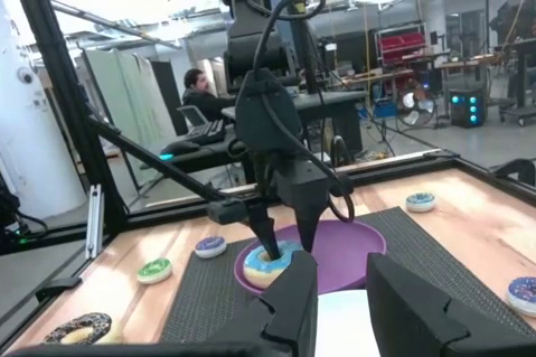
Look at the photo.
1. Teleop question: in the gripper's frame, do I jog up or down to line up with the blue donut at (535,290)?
down
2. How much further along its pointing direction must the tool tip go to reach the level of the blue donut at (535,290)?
about 8.0 inches
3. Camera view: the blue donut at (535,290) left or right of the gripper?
right
